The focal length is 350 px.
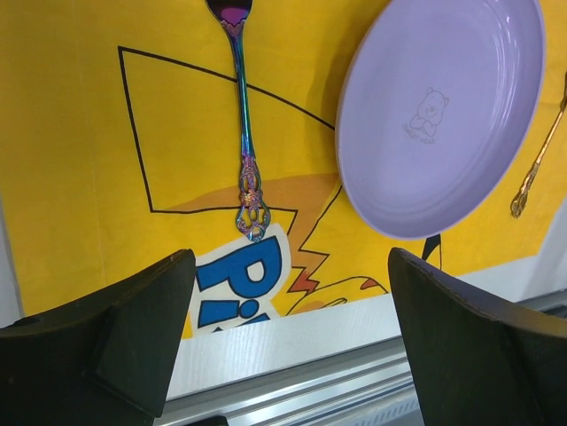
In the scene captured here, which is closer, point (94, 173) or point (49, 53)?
point (49, 53)

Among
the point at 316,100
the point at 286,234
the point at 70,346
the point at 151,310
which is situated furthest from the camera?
the point at 286,234

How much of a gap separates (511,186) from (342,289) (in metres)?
0.222

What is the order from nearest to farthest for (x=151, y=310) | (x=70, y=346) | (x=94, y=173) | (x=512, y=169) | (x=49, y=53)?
(x=70, y=346), (x=151, y=310), (x=49, y=53), (x=94, y=173), (x=512, y=169)

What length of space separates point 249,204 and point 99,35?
12.5cm

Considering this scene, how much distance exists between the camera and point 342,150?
23.3cm

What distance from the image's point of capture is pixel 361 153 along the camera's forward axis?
0.842 feet

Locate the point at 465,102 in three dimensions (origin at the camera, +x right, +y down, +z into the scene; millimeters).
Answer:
(147, -92, 283)

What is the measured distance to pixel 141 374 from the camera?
0.098m

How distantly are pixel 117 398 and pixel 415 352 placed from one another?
9.1 cm

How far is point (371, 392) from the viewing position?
1.386 ft

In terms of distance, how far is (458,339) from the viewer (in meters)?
0.086

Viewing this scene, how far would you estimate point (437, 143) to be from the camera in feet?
0.947

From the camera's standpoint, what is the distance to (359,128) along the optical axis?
0.809 ft

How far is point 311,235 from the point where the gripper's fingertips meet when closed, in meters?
0.125

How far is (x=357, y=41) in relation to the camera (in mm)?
221

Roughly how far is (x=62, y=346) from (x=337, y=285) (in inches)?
10.38

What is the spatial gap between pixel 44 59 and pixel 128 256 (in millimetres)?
114

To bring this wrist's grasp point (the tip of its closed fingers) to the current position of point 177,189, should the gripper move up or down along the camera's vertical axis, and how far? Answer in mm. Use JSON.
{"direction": "up", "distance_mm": 34}

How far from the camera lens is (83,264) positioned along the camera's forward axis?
20.4cm

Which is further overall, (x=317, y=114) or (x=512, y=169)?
(x=512, y=169)

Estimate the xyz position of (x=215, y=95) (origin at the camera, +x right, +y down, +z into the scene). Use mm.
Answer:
(-41, -67, 197)

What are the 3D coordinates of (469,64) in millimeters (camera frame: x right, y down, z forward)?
(142, -116, 267)

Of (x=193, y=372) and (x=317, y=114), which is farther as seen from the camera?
(x=193, y=372)

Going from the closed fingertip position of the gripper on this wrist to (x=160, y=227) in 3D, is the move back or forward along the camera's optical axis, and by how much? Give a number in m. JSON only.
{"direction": "forward", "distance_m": 0.067}

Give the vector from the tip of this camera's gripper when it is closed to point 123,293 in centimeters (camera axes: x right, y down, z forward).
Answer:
(-4.6, 0.3, -5.4)

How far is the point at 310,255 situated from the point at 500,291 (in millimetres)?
334
